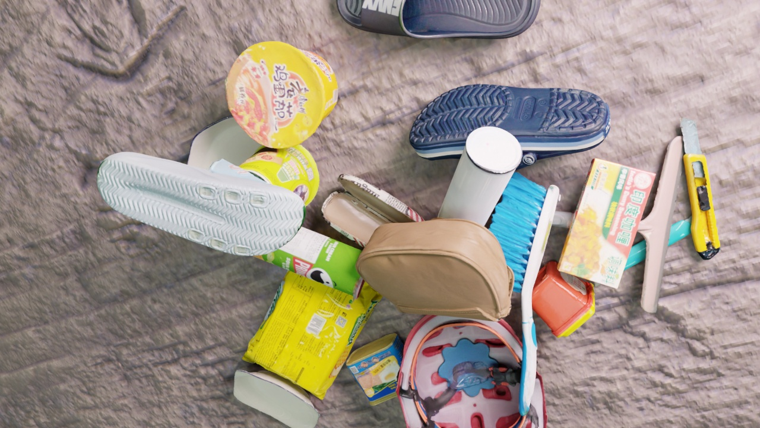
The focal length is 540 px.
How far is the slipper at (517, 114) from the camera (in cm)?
72.1
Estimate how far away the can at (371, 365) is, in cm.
90.4
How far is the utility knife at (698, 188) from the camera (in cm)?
71.7
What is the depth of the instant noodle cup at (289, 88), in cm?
75.9
